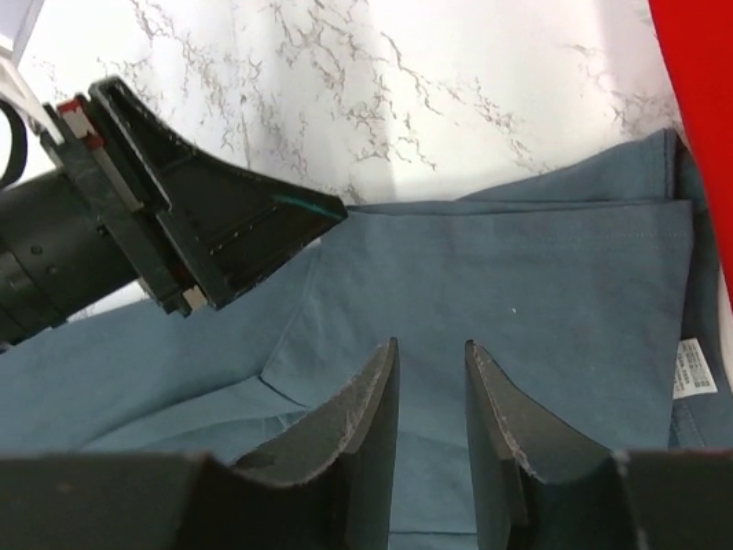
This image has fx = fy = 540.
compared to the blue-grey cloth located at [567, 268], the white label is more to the right in this shot.
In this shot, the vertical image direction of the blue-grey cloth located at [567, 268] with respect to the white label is up.
